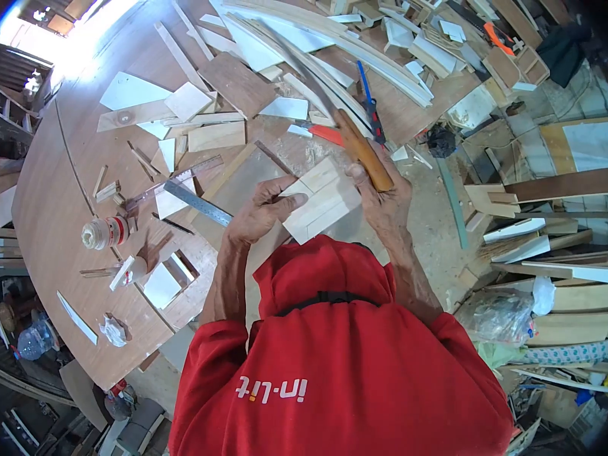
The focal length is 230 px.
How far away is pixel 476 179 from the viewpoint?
1289mm

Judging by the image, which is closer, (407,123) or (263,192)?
(263,192)

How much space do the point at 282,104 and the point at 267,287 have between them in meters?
0.411

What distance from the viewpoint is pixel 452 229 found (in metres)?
1.343

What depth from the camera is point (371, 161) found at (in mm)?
293

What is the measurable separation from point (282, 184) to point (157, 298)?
0.458m

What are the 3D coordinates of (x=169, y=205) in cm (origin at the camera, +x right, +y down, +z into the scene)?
(-32.5, -5.8, 49.9)

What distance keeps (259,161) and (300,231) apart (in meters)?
0.216

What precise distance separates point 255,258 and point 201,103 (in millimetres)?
394

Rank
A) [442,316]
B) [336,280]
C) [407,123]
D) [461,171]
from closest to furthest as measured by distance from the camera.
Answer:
1. [442,316]
2. [336,280]
3. [407,123]
4. [461,171]

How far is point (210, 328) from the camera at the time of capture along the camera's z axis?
32.1 cm

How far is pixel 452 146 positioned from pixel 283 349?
1.486 m

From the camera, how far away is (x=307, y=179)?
34.1cm

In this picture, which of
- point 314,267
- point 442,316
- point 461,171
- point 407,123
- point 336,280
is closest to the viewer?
point 442,316

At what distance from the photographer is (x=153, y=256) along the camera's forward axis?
532 mm

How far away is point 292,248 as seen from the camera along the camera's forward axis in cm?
59.6

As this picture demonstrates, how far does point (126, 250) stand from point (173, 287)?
215 millimetres

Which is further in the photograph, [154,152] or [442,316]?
[154,152]

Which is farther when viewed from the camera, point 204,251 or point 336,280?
point 204,251

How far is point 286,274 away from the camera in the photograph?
1.534ft

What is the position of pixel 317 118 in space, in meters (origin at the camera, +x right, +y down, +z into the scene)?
(0.032, -0.250, 0.494)

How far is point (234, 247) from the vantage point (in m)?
0.338

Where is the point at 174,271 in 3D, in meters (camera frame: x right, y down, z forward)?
(-0.325, 0.106, 0.516)
